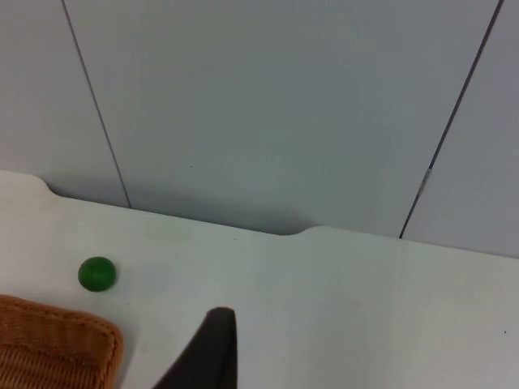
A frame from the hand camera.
[request] is the green ball over 10 cm wide
[1] No
[2] Yes
[reply] [1] No
[request] Tell me how far into the scene the green ball sits, measured from the camera.
[1] 61 cm
[2] 116 cm
[reply] [1] 61 cm
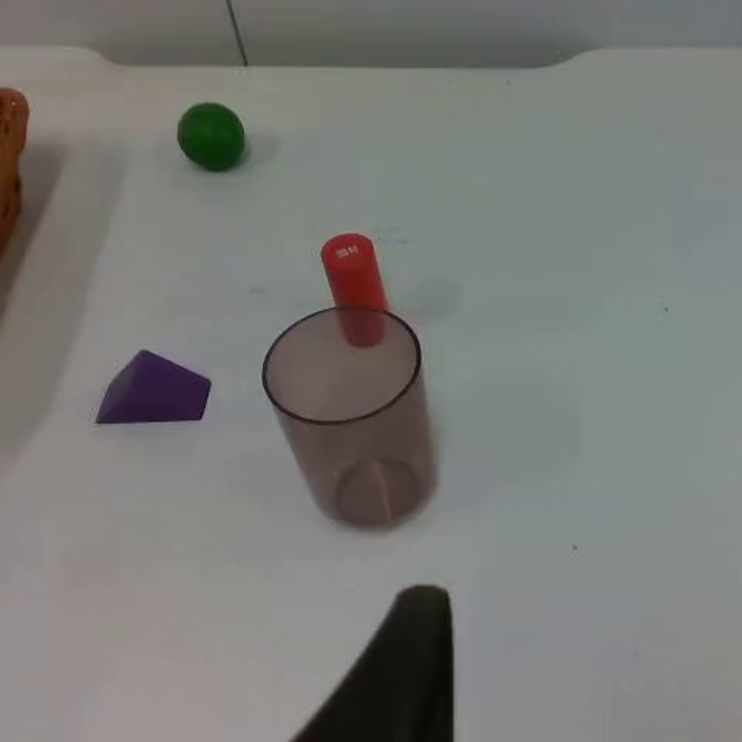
[request] is the purple block over 8 cm wide
[1] Yes
[2] No
[reply] [2] No
[request] Tell me how far into the scene the purple block sits, measured from the camera.
[1] 50 cm
[2] 27 cm
[reply] [1] 50 cm
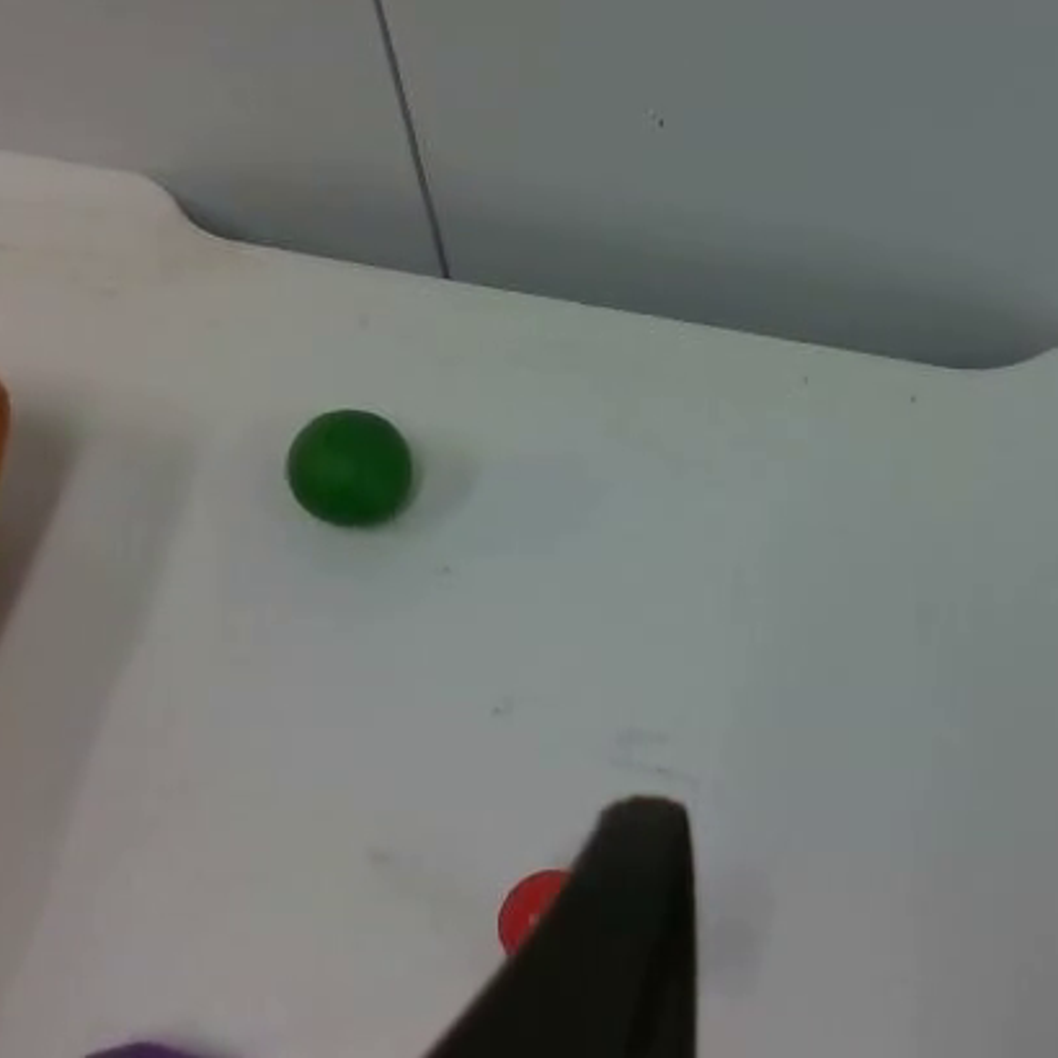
[request] is the ball over 10 cm wide
[1] No
[2] Yes
[reply] [1] No
[request] Tell me how far into the scene the ball sits, measured from the camera.
[1] 58 cm
[2] 27 cm
[reply] [1] 58 cm
